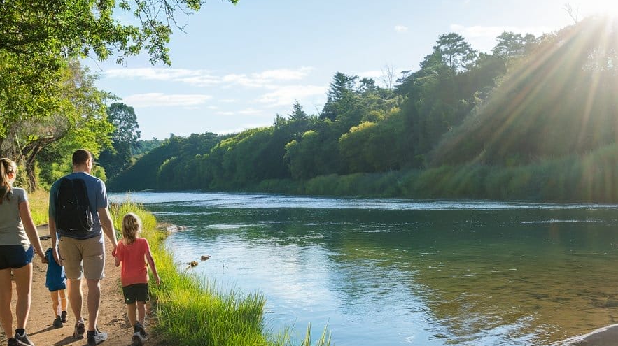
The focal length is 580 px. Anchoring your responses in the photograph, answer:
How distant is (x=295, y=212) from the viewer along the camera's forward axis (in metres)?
37.6

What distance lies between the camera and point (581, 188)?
33127mm

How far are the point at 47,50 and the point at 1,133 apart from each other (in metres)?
5.60

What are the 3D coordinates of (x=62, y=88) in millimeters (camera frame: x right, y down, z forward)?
(-7063, -2415, 17039)

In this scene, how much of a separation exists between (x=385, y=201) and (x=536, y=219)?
21280 millimetres

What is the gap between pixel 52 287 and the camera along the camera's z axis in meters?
7.49

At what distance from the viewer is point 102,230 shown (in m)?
6.62

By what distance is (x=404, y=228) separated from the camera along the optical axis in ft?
78.3

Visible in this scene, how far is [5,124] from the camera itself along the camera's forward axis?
734 inches

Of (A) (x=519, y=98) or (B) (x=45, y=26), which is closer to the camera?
(B) (x=45, y=26)

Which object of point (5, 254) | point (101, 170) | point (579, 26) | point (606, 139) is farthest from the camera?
point (101, 170)

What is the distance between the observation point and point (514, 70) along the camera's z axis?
175 ft

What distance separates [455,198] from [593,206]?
14.8m

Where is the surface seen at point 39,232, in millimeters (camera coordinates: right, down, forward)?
(-8658, 1937, 18900)

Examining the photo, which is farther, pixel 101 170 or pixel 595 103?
pixel 101 170

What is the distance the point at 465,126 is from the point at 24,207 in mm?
51998

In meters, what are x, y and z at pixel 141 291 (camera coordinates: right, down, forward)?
(-1.92, 1.36, 6.66)

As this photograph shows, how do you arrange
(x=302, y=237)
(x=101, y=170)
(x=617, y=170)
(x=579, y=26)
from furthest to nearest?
1. (x=101, y=170)
2. (x=579, y=26)
3. (x=617, y=170)
4. (x=302, y=237)

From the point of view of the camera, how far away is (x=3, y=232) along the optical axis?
20.3 feet

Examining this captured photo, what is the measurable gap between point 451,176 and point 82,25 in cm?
3813

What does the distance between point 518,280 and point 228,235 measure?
557 inches

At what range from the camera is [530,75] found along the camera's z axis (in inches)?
1942

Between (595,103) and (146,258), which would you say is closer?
(146,258)
